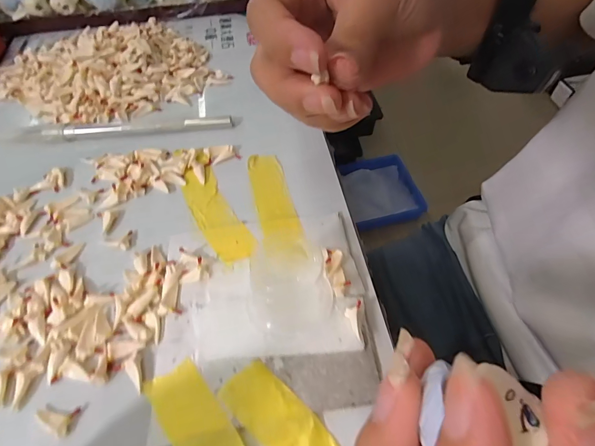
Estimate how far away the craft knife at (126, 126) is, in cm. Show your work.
Opposite edges: (13, 135), (236, 124)
Physical span across the view ≈ 14.4 cm
Apparent span = √((236 - 13)² + (135 - 124)²) = 223 px
Focal length ≈ 370 px
Distance from the camera = focal length × physical span / apparent span = 370 × 14.4 / 223 = 23.9 cm
